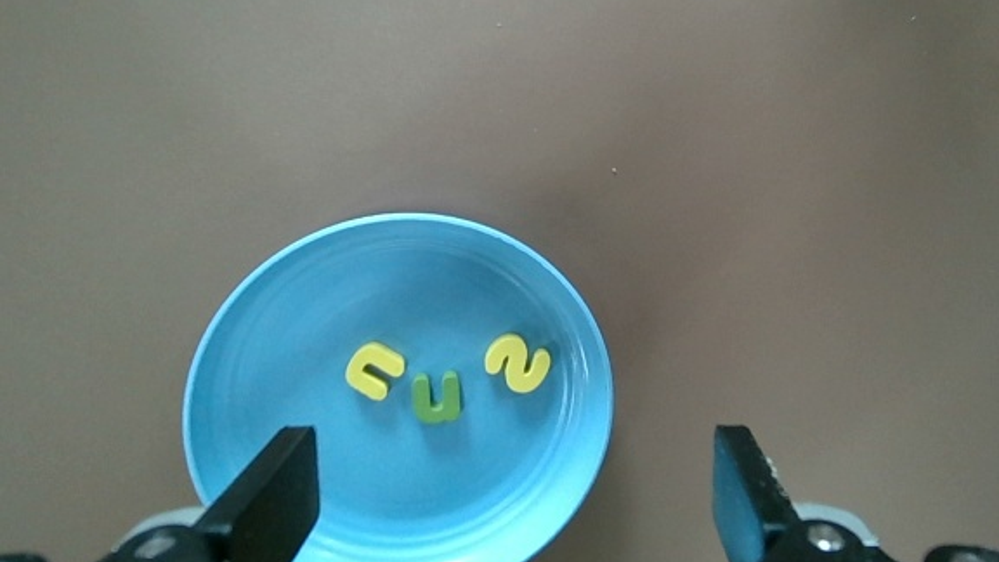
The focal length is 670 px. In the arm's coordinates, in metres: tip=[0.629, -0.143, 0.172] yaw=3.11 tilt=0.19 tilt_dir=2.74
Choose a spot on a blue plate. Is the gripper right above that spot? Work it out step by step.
Blue plate: pixel (441, 507)
Where the gripper would land: (478, 264)
Error right in the image ≈ -0.024 m
Error up in the image ≈ -0.129 m
Image right, in the arm's axes = (cos(yaw), sin(yaw)) = (cos(3.11), sin(3.11)) = (-1.000, 0.032)
Image up, in the arm's axes = (-sin(yaw), cos(yaw)) = (-0.032, -1.000)
Move = error right × image right + error up × image up = -0.024 × (-1.000, 0.032) + (-0.129) × (-0.032, -1.000) = (0.028, 0.128) m
Goal = tip + move = (0.629, -0.143) + (0.028, 0.128) = (0.657, -0.015) m
Length of the move = √(0.028² + 0.128²) = 0.131 m
Lined up (within 0.02 m)? 0.131 ≥ 0.02, so no
